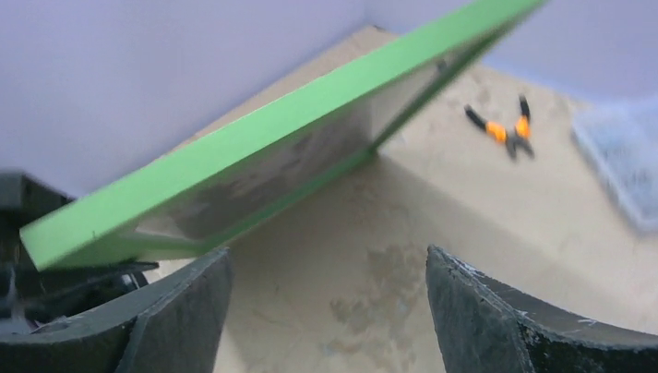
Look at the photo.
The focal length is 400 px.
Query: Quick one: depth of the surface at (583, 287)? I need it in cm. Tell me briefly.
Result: 45.1 cm or so.
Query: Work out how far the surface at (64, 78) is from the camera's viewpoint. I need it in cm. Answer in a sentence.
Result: I'd say 65.9 cm.
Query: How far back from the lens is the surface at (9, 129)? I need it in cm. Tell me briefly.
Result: Approximately 64.7 cm.
